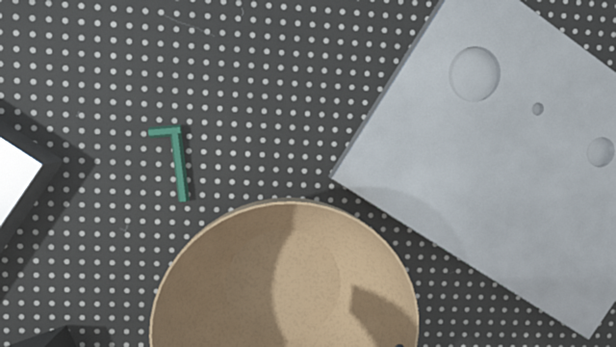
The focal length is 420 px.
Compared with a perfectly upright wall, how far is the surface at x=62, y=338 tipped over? Approximately 0 degrees
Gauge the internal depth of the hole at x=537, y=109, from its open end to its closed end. Approximately 0.004 metres
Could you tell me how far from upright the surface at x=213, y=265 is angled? Approximately 41 degrees
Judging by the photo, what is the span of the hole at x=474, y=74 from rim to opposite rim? Approximately 0.031 metres
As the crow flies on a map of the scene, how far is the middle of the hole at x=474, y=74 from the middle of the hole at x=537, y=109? Approximately 0.044 metres
